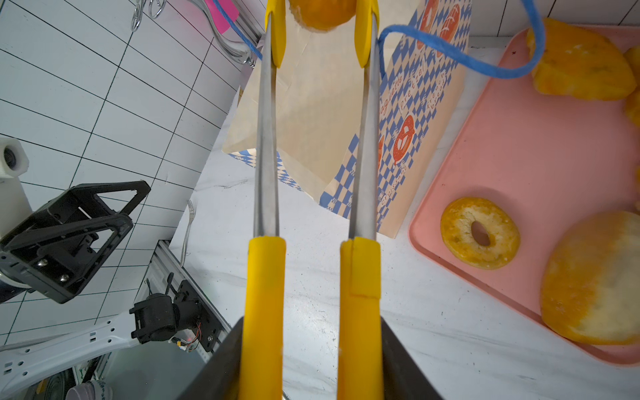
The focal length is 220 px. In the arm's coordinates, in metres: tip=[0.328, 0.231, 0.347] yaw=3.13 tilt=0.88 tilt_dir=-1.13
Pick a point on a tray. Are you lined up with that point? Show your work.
Tray: at (545, 154)
Where the gripper would land if lowered vertically: (312, 327)
Offset right in the image ~ 0.211 m
Offset up in the image ~ 0.176 m
Image right, in the arm's axes = (cos(yaw), sin(yaw)) = (cos(3.13), sin(3.13)) = (-1.000, 0.012)
Image up, in the arm's axes = (-sin(yaw), cos(yaw)) = (-0.012, -1.000)
Move = offset right * image right + offset up * image up = 0.211 * (-1.000, 0.012) + 0.176 * (-0.012, -1.000) = (-0.213, -0.173) m
New position = tip + move = (0.328, 0.231) + (-0.213, -0.173) = (0.115, 0.058) m
Distance to move = sqrt((-0.213)**2 + (-0.173)**2) = 0.274 m
Lined up (within 0.02 m)? 0.274 >= 0.02, so no
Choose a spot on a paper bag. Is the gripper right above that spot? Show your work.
Paper bag: at (418, 82)
Where the gripper would land if lowered vertically: (312, 327)
Offset right in the image ~ 0.060 m
Offset up in the image ~ 0.204 m
Image right, in the arm's axes = (cos(yaw), sin(yaw)) = (cos(3.13), sin(3.13)) = (-1.000, 0.012)
Image up, in the arm's axes = (-sin(yaw), cos(yaw)) = (-0.012, -1.000)
Move = offset right * image right + offset up * image up = 0.060 * (-1.000, 0.012) + 0.204 * (-0.012, -1.000) = (-0.062, -0.203) m
New position = tip + move = (0.328, 0.231) + (-0.062, -0.203) = (0.266, 0.028) m
Distance to move = sqrt((-0.062)**2 + (-0.203)**2) = 0.212 m
Lined up (within 0.02 m)? 0.212 >= 0.02, so no
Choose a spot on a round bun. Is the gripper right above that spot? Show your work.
Round bun: at (470, 210)
Where the gripper would land if lowered vertically: (312, 327)
Offset right in the image ~ 0.106 m
Offset up in the image ~ 0.105 m
Image right, in the arm's axes = (cos(yaw), sin(yaw)) = (cos(3.13), sin(3.13)) = (-1.000, 0.012)
Image up, in the arm's axes = (-sin(yaw), cos(yaw)) = (-0.012, -1.000)
Move = offset right * image right + offset up * image up = 0.106 * (-1.000, 0.012) + 0.105 * (-0.012, -1.000) = (-0.107, -0.104) m
New position = tip + move = (0.328, 0.231) + (-0.107, -0.104) = (0.221, 0.127) m
Distance to move = sqrt((-0.107)**2 + (-0.104)**2) = 0.149 m
Lined up (within 0.02 m)? 0.149 >= 0.02, so no
